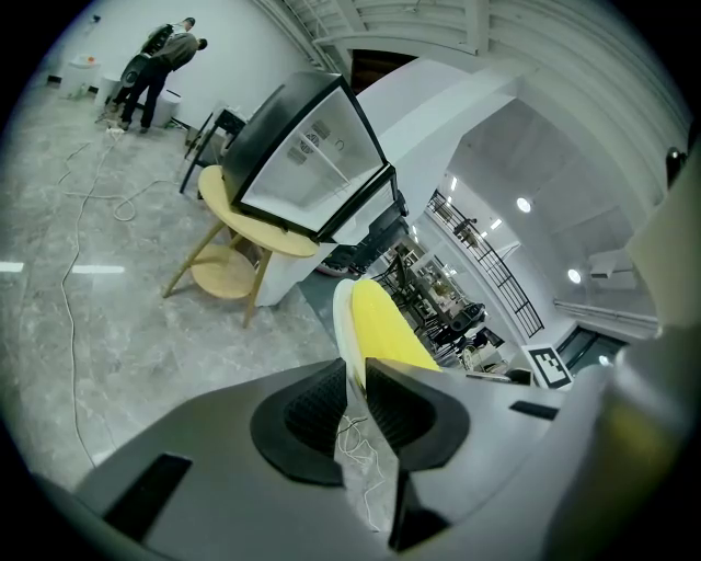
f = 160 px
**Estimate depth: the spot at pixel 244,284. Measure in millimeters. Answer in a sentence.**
Seen from the camera, the spot at pixel 244,284 lies at a depth of 808 mm.

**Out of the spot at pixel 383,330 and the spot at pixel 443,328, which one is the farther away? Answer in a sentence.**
Comparing the spot at pixel 443,328 and the spot at pixel 383,330, the more distant object is the spot at pixel 443,328.

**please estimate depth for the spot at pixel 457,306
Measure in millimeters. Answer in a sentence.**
By my estimate, the spot at pixel 457,306 is 2184 mm from the camera.

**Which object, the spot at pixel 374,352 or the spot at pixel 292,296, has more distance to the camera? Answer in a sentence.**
Of the spot at pixel 374,352 and the spot at pixel 292,296, the one sitting further away is the spot at pixel 292,296.

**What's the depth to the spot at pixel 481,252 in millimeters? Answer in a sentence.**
The estimated depth of the spot at pixel 481,252 from the camera is 5236 mm.

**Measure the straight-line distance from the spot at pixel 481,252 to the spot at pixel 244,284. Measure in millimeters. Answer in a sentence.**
The spot at pixel 244,284 lies at a distance from the spot at pixel 481,252 of about 7038 mm.

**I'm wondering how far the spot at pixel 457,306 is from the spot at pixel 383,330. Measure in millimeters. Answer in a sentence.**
Between the spot at pixel 383,330 and the spot at pixel 457,306, the distance is 2566 mm.

